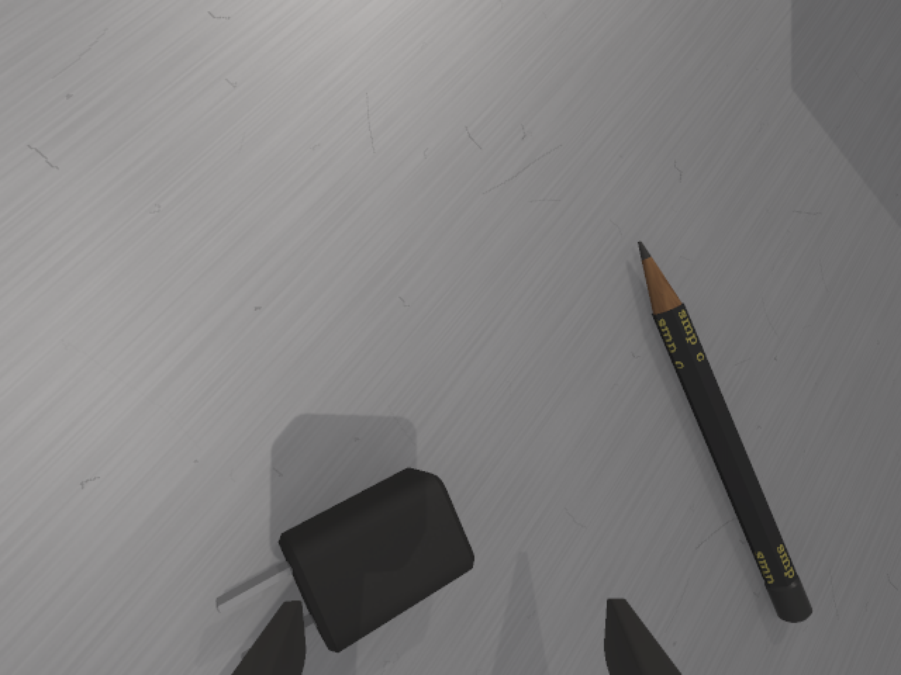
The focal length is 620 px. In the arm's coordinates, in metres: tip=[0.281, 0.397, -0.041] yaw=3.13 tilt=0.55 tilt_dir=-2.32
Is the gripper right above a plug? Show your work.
Plug: pixel (369, 557)
Where the gripper would land: (404, 584)
Gap right in the image: about -0.007 m
Gap up in the image: about 0.006 m
Image right, in the arm's axes = (cos(yaw), sin(yaw)) = (cos(3.13), sin(3.13)) = (-1.000, 0.012)
Image up, in the arm's axes = (-sin(yaw), cos(yaw)) = (-0.012, -1.000)
Move = gap right * image right + gap up * image up = -0.007 * (-1.000, 0.012) + 0.006 * (-0.012, -1.000) = (0.007, -0.006) m
Target = tip + move = (0.281, 0.397) + (0.007, -0.006) = (0.288, 0.391) m
Length of the move = sqrt(0.007^2 + (-0.006)^2) = 0.009 m
Lined up (within 0.02 m)? 0.009 < 0.02, so yes
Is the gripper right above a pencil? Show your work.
Pencil: pixel (725, 446)
Where the gripper would land: (404, 584)
Gap right in the image: about 0.105 m
Gap up in the image: about 0.024 m
Image right, in the arm's axes = (cos(yaw), sin(yaw)) = (cos(3.13), sin(3.13)) = (-1.000, 0.012)
Image up, in the arm's axes = (-sin(yaw), cos(yaw)) = (-0.012, -1.000)
Move = gap right * image right + gap up * image up = 0.105 * (-1.000, 0.012) + 0.024 * (-0.012, -1.000) = (-0.105, -0.023) m
Target = tip + move = (0.281, 0.397) + (-0.105, -0.023) = (0.176, 0.374) m
Length of the move = sqrt((-0.105)^2 + (-0.023)^2) = 0.107 m
Lined up (within 0.02 m)? 0.107 >= 0.02, so no
